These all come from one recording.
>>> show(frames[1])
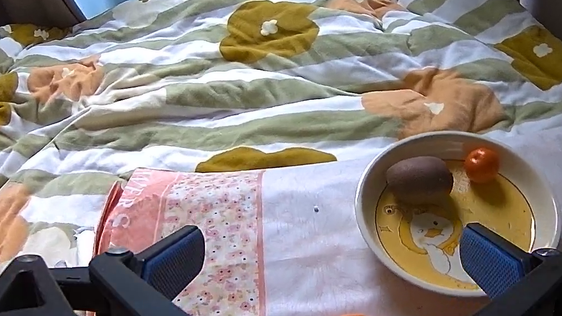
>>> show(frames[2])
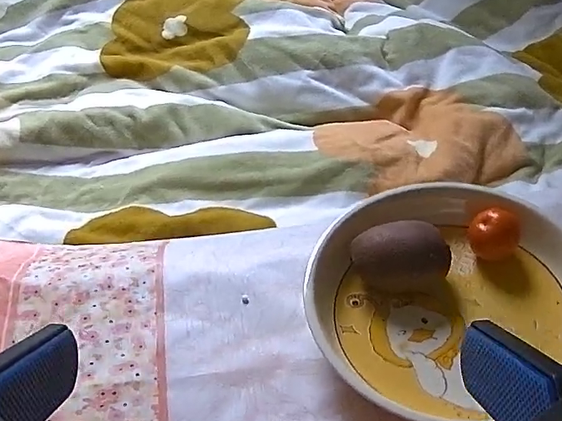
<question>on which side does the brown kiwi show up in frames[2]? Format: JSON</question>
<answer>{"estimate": "right"}</answer>
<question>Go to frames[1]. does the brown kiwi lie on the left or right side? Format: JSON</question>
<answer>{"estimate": "right"}</answer>
